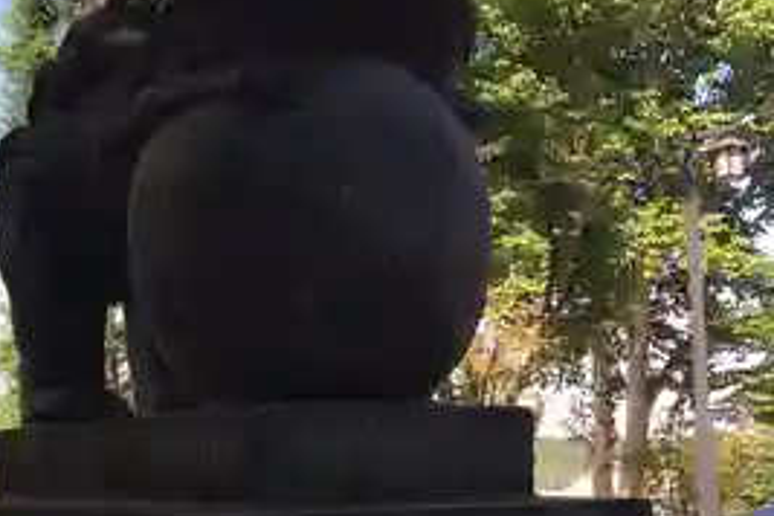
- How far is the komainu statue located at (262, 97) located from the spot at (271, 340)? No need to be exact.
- 0.3 m
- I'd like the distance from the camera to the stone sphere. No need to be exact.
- 2.3 m
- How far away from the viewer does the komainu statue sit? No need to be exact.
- 2.4 m
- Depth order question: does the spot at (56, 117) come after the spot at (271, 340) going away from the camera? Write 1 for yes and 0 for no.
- 1
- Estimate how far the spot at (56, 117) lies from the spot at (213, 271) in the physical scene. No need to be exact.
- 0.7 m
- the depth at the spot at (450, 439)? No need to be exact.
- 2.4 m
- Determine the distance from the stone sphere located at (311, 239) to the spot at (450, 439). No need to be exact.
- 0.3 m
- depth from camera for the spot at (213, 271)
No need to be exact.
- 2.4 m
